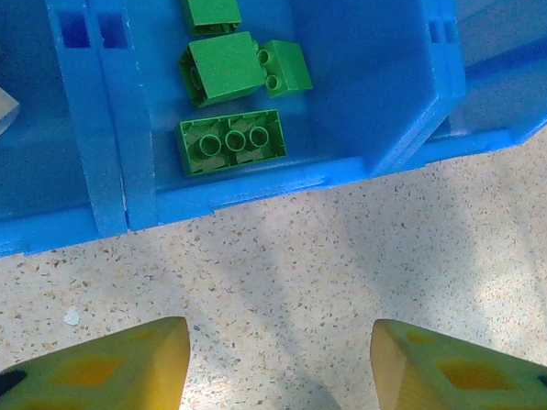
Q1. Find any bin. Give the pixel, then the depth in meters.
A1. (385, 97), 0.195 metres

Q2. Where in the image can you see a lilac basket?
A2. I can't see the lilac basket here.

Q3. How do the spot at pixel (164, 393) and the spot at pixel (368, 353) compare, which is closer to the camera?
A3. That's the spot at pixel (164, 393).

